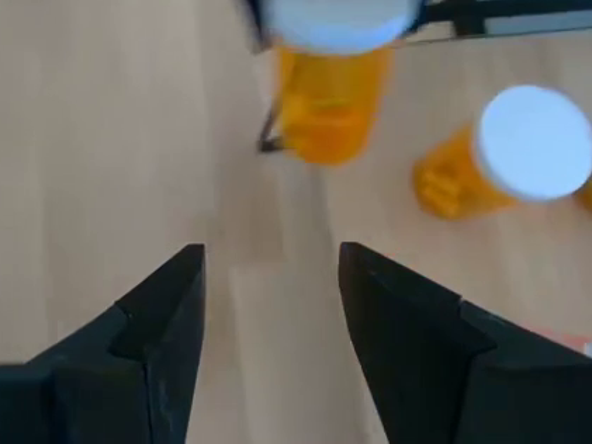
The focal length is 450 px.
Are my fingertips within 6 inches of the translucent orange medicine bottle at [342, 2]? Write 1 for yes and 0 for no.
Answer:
1
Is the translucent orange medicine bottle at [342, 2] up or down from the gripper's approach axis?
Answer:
up
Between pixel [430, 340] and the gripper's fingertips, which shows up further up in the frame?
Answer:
the gripper's fingertips
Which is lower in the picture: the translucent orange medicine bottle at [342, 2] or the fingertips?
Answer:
the fingertips
